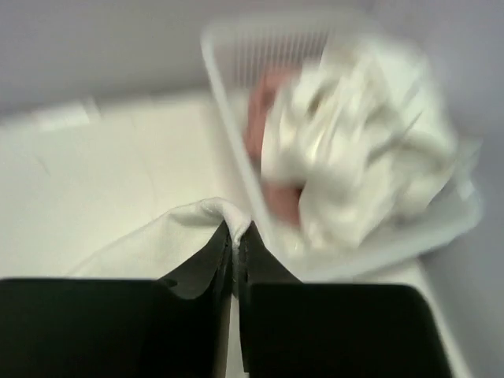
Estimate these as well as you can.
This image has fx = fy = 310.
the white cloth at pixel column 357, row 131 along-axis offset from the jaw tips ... 17 cm
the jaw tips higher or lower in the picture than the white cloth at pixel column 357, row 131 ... lower
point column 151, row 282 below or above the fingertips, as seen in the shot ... below
